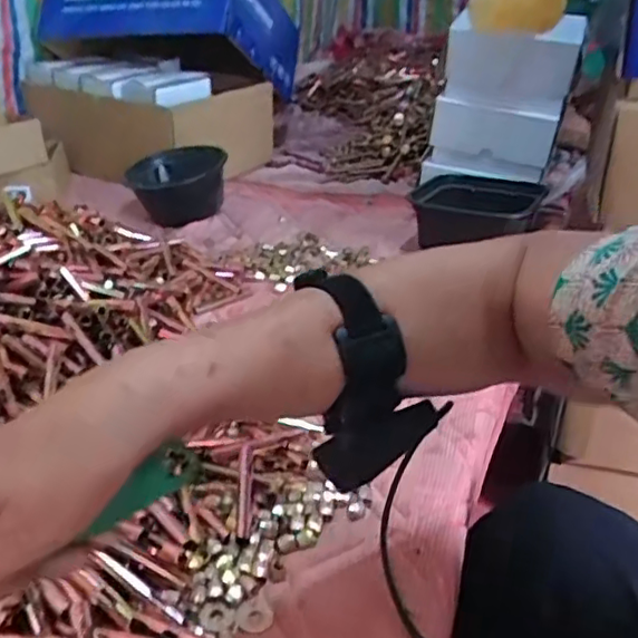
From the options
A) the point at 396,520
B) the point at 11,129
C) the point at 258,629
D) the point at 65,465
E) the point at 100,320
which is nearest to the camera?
the point at 65,465

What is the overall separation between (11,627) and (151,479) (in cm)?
17.0

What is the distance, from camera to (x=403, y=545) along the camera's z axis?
1.634 ft

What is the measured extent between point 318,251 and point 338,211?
0.531ft

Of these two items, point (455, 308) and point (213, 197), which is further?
point (213, 197)

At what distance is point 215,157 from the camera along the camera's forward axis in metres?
1.012

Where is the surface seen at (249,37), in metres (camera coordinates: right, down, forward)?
(-0.117, -0.471, 1.111)

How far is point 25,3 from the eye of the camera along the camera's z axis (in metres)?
1.127

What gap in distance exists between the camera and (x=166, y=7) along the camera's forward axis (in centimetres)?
108.4

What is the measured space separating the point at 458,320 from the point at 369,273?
5.6cm

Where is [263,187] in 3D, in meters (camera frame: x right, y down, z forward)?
(-0.096, -0.227, 1.151)

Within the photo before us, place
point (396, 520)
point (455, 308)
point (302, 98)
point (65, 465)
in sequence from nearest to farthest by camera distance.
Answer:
point (65, 465) < point (455, 308) < point (396, 520) < point (302, 98)

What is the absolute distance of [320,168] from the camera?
126.1 cm

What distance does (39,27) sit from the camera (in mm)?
1186

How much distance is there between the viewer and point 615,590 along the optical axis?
0.490 metres

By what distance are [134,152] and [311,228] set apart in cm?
37.7

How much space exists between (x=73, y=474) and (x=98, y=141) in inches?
40.26

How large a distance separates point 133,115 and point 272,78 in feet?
0.929

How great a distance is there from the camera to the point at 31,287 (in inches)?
27.11

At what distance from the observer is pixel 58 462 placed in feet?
0.852

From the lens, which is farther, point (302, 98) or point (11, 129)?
point (302, 98)

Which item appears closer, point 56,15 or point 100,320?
point 100,320

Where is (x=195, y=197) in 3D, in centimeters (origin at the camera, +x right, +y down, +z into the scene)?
(-19.2, -18.9, 103.7)
